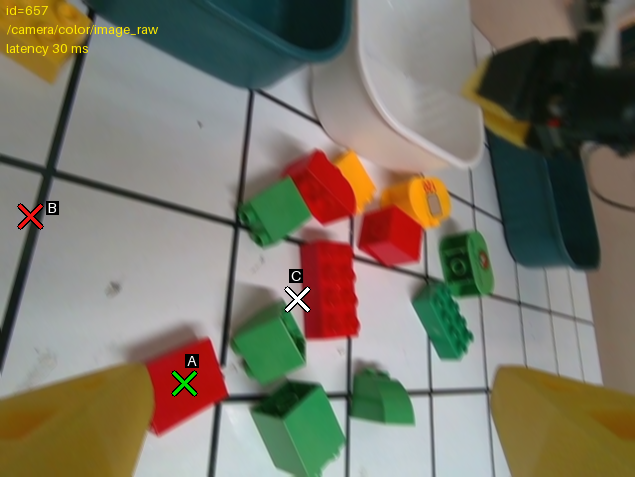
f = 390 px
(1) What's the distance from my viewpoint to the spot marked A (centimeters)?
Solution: 18.7 centimeters.
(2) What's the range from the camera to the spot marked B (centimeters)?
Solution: 17.2 centimeters.
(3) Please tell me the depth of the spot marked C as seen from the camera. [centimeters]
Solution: 26.1 centimeters.
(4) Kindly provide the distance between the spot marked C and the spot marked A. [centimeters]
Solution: 9.4 centimeters.
